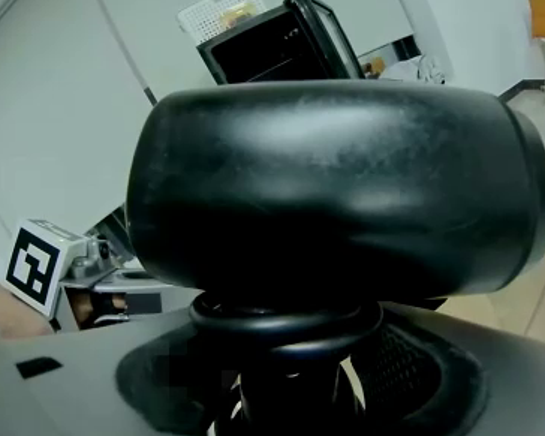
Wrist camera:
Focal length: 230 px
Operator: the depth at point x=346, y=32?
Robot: about 107.6 cm
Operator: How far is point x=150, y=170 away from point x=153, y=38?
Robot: about 151.3 cm
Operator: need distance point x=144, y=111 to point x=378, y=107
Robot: about 148.1 cm
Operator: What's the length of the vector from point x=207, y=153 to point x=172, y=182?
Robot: about 1.4 cm
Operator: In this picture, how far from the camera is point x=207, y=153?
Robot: about 6.3 cm
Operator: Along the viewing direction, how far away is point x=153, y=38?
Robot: about 99.9 cm
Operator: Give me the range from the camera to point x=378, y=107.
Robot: about 5.5 cm
